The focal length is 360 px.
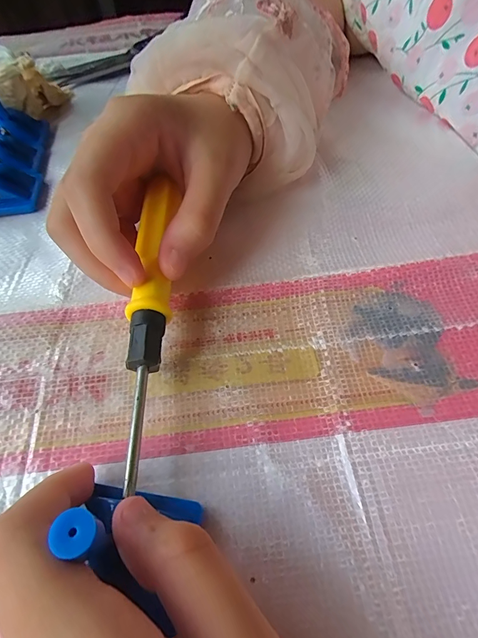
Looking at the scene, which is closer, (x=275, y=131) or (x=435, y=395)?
(x=435, y=395)

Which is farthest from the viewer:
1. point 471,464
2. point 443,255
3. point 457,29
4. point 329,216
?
point 457,29

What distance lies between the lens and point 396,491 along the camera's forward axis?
0.378 ft

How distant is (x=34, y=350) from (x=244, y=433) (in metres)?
0.10

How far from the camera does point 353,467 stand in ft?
0.40

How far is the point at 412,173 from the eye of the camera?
0.22 meters

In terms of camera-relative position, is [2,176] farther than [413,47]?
No

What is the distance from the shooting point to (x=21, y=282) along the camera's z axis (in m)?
0.18

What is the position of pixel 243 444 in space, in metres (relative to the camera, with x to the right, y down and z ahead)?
(0.001, 0.045, 0.126)

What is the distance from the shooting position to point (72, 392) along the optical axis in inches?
5.40

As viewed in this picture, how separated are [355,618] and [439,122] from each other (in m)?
0.28

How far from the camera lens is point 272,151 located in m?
0.19

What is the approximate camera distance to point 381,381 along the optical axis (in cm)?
14.0

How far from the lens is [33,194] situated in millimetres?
215

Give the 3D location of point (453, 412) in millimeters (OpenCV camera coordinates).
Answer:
(76, 34, 132)

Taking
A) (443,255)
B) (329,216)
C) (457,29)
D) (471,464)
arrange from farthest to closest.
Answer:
(457,29) > (329,216) > (443,255) > (471,464)

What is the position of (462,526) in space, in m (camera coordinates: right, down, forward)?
(0.067, 0.063, 0.109)

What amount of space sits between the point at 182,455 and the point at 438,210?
0.581ft

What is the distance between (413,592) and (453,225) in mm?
163

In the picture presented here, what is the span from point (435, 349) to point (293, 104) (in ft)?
0.41

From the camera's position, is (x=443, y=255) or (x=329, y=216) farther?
(x=329, y=216)

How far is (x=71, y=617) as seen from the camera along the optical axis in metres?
0.06
